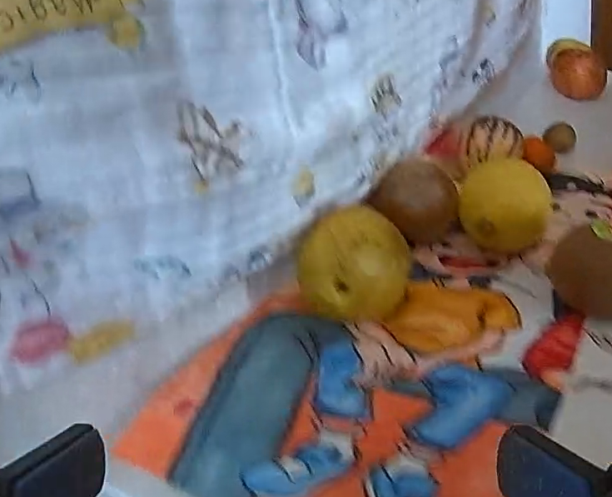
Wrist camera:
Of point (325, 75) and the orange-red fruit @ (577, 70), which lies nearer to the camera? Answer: Pretty sure it's point (325, 75).
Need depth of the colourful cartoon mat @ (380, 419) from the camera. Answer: Approximately 22.6cm.
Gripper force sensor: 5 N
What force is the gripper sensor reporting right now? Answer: 5 N
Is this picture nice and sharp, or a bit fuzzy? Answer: It is a bit fuzzy, with soft edges and little fine detail.
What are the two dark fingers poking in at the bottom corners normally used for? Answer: They are gripper fingers, used for grasping and holding objects.
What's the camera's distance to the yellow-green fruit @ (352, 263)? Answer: 26.2cm, roughly.
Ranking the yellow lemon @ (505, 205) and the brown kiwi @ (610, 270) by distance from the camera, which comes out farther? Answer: The yellow lemon, I'd say.
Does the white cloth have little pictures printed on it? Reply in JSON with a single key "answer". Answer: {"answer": "yes"}
